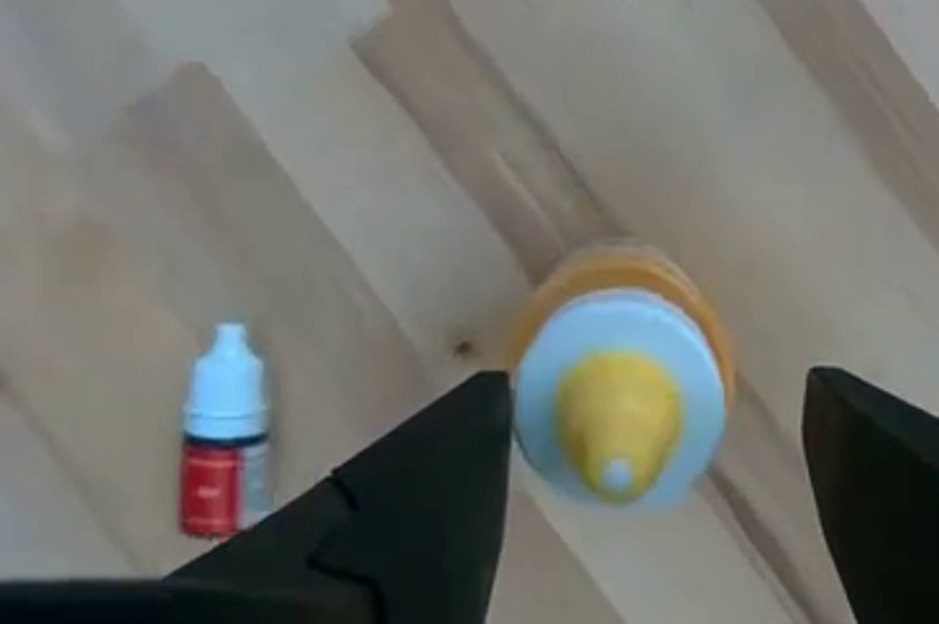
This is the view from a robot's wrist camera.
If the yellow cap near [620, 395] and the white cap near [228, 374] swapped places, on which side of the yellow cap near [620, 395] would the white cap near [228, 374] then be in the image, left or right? Right.
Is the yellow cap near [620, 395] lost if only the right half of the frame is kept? No.
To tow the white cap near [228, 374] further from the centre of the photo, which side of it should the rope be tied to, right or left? Left.
